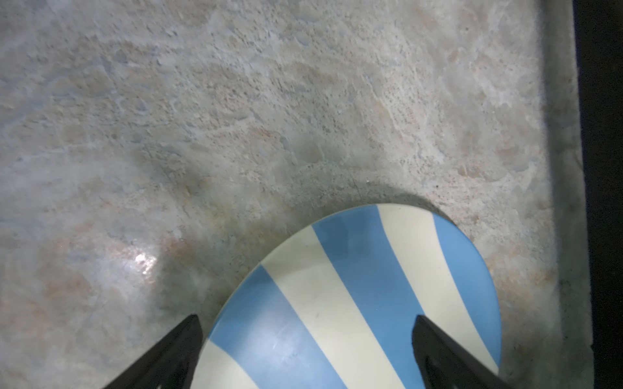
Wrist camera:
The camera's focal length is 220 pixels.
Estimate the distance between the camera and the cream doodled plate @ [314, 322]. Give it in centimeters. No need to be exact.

12 centimetres

